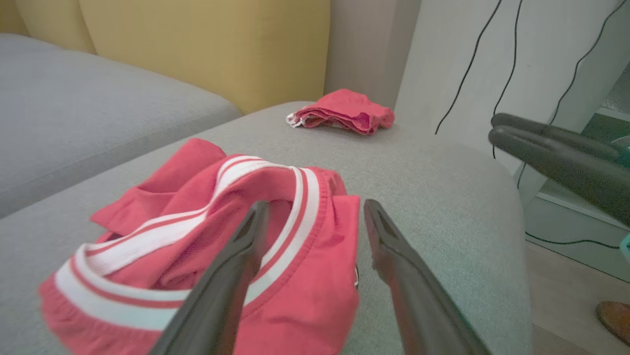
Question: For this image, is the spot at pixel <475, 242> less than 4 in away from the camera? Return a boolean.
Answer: false

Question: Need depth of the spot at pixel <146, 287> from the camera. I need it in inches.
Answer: 4.5 in

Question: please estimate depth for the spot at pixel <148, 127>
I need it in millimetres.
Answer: 455 mm

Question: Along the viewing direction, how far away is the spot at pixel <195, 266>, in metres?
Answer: 0.121 m

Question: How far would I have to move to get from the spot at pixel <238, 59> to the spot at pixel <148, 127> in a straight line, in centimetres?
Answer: 28.4 cm

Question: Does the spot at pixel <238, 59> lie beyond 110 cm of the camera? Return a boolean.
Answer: false

